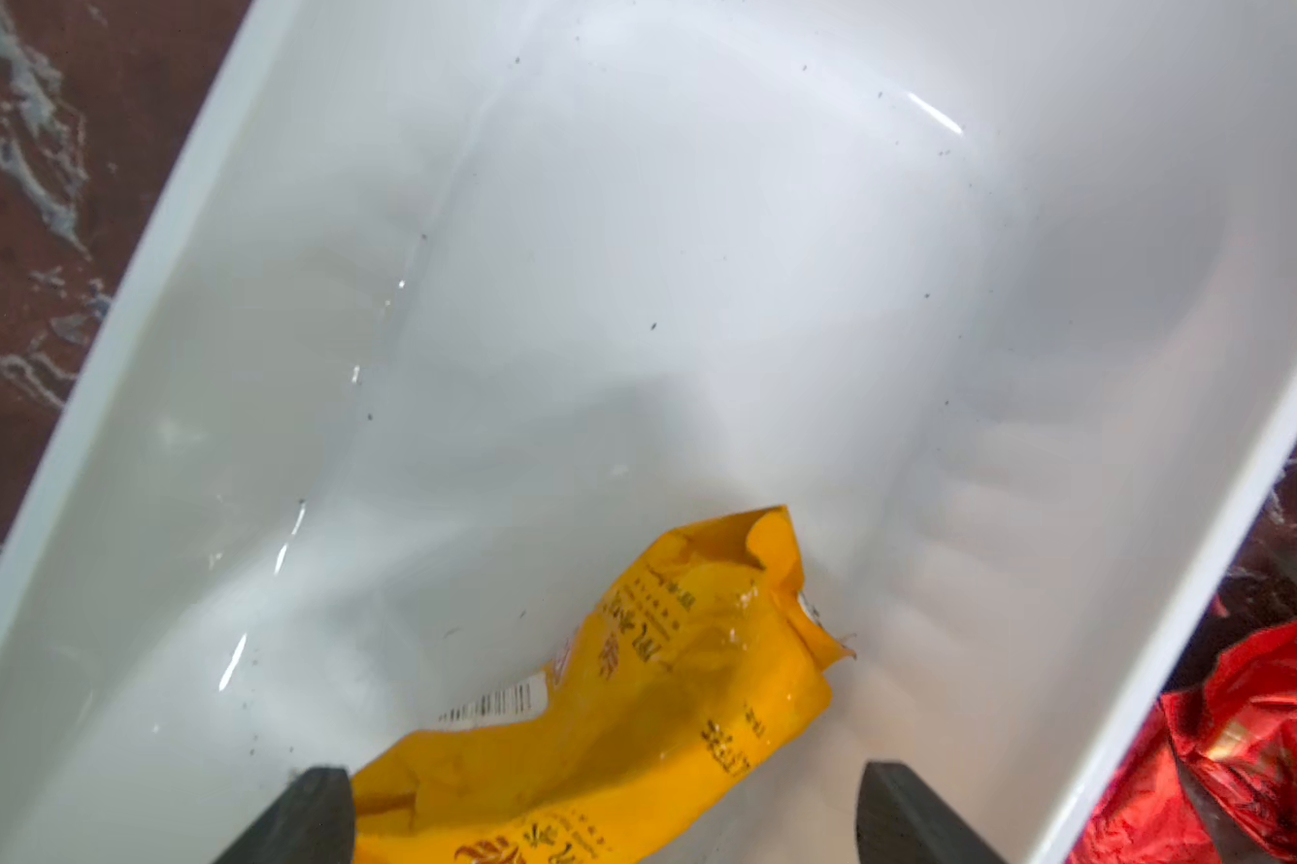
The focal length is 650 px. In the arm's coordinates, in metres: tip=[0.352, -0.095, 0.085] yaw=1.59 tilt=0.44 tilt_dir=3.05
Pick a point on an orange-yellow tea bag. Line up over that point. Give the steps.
Orange-yellow tea bag: at (504, 815)
Spot straight below the gripper: (596, 708)
Error right in the picture ≈ -0.017 m
Error up in the picture ≈ -0.021 m
Picture right, in the arm's axes = (cos(yaw), sin(yaw)) = (cos(1.59), sin(1.59)) = (-0.019, 1.000)
Picture up, in the arm's axes = (-sin(yaw), cos(yaw)) = (-1.000, -0.019)
Move = error right × picture right + error up × picture up = -0.017 × (-0.019, 1.000) + (-0.021) × (-1.000, -0.019) = (0.021, -0.017) m
Goal = tip + move = (0.352, -0.095) + (0.021, -0.017) = (0.373, -0.112) m
Length of the move = √(0.021² + (-0.017)²) = 0.027 m
Already lined up (within 0.02 m)? 0.027 ≥ 0.02, so no
